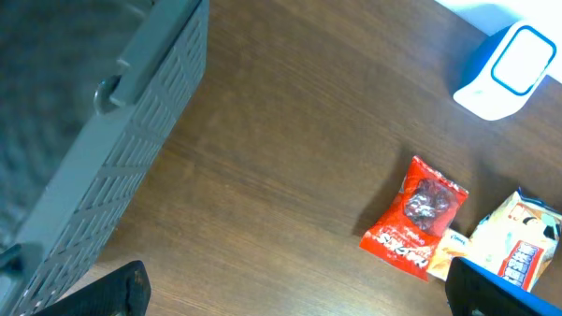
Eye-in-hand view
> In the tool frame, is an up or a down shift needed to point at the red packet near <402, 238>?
down
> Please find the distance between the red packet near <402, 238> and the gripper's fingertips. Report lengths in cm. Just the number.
39
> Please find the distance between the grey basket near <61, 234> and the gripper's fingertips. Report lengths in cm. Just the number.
13
